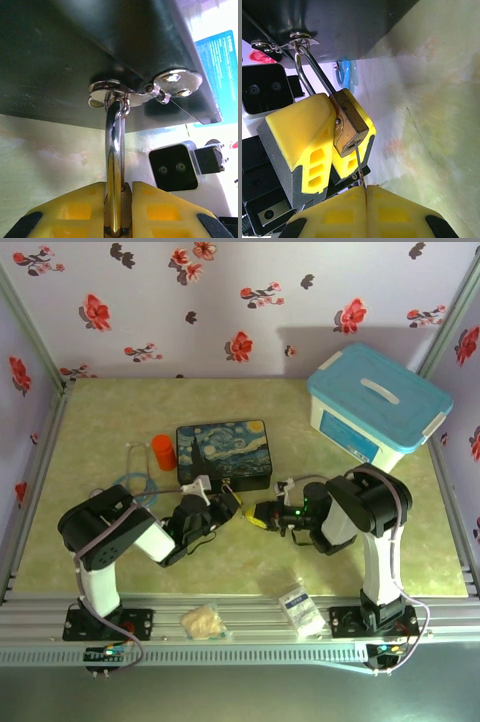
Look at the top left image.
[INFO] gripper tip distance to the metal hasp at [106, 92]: 0.049 m
